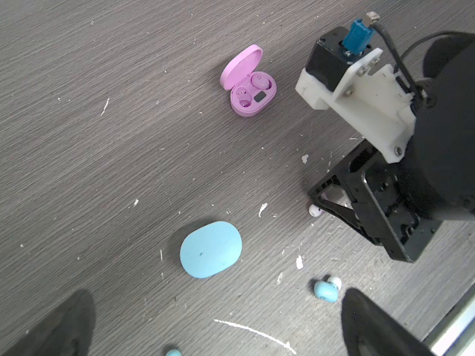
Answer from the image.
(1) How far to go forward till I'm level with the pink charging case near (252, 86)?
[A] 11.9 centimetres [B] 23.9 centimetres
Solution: B
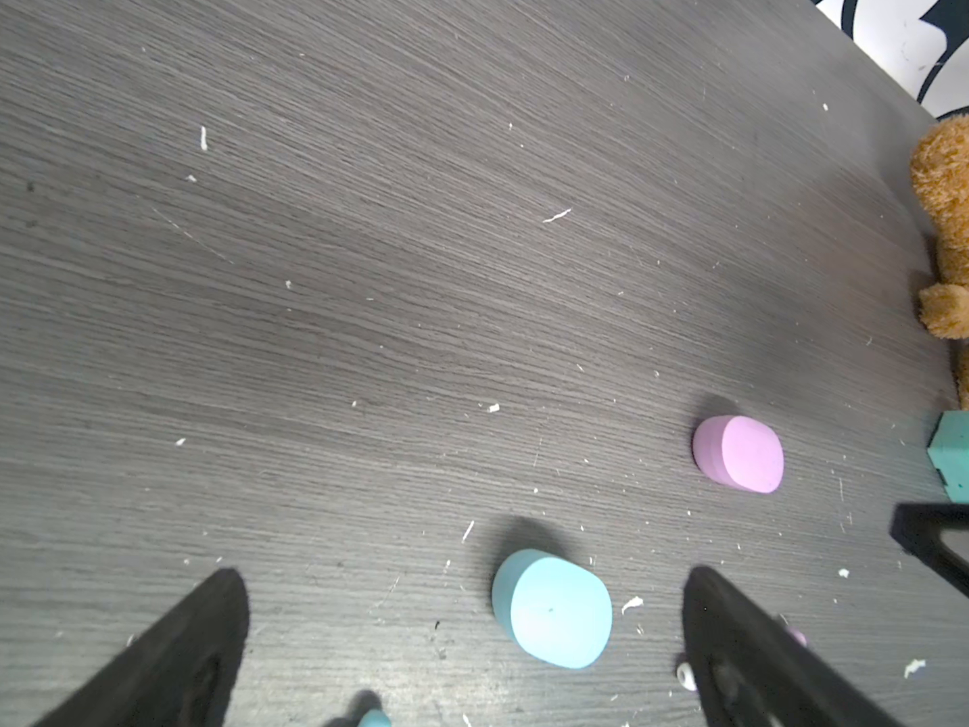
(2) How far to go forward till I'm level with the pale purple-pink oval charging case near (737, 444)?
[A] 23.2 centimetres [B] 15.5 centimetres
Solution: B
